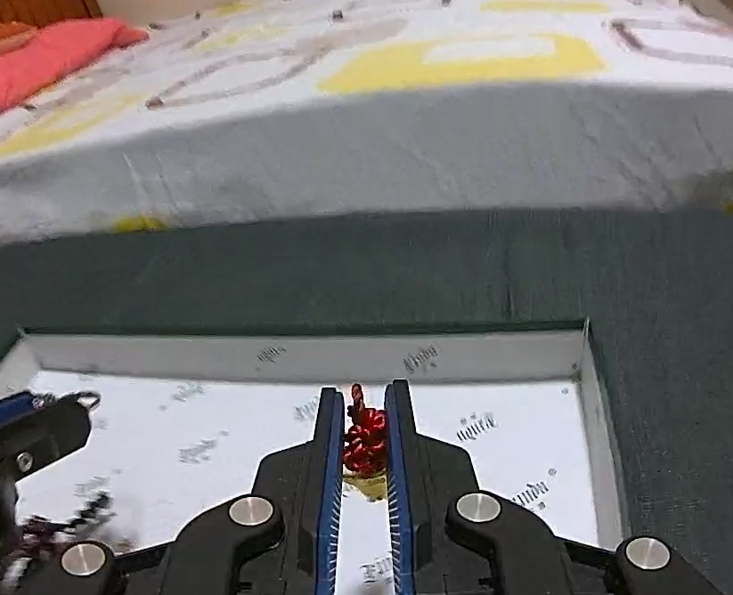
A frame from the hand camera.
Can you see whether point (41, 517) or point (160, 427) is farther from the camera? Answer in a sentence.
Answer: Point (160, 427) sits farther back.
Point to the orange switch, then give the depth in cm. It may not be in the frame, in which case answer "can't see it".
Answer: can't see it
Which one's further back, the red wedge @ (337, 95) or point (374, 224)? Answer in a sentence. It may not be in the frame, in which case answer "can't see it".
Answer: can't see it
